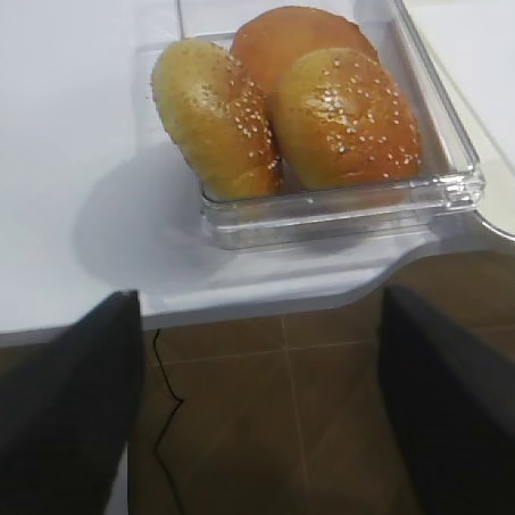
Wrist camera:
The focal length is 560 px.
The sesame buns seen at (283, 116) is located 14.9 cm from the end effector's fingertips.
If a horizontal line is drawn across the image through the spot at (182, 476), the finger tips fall above it.
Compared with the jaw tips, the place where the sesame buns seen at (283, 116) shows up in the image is higher.
